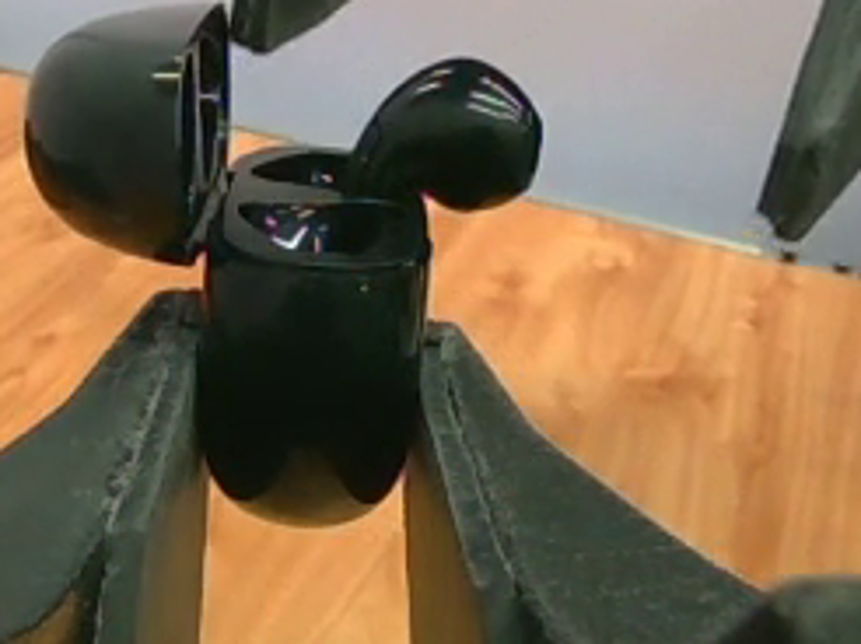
Side to side, the width of the black earbud at (x=453, y=138) is about 1.7 centimetres.
